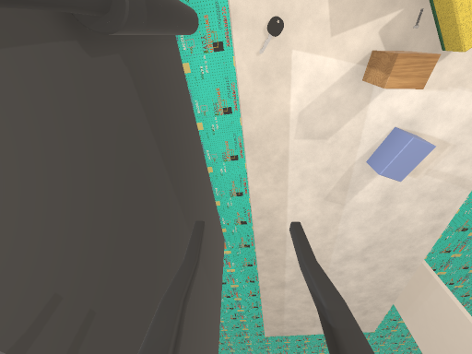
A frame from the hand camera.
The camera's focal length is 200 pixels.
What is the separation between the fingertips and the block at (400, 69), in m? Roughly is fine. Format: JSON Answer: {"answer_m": 0.32}
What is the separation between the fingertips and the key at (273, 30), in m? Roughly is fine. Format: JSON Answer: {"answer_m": 0.31}
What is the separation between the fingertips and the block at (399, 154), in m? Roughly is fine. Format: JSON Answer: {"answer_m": 0.38}
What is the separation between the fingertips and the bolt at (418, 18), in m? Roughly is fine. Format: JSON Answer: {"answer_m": 0.40}
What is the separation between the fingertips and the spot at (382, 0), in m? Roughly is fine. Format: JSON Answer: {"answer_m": 0.38}
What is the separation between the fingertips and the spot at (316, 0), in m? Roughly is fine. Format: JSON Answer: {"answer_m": 0.34}
